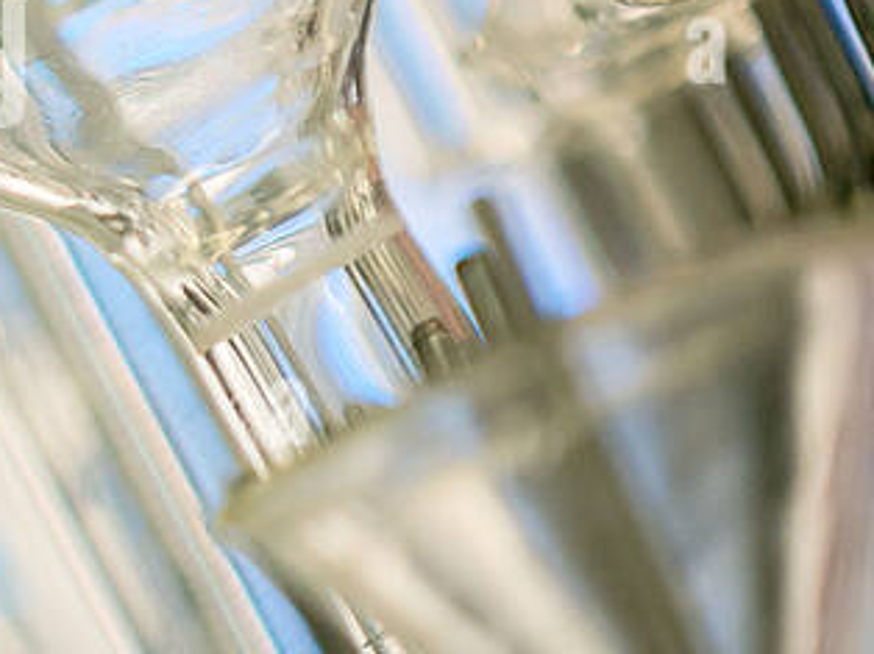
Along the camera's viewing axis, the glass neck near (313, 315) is 20.4 inches out.
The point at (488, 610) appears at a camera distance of 19.0 inches.
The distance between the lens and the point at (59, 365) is 24.6 inches.
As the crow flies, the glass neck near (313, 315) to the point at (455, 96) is 4.9 inches.
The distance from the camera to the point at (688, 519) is 19.0 inches.
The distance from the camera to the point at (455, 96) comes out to 25.0 inches.
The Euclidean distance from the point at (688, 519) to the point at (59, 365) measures 6.0 inches.
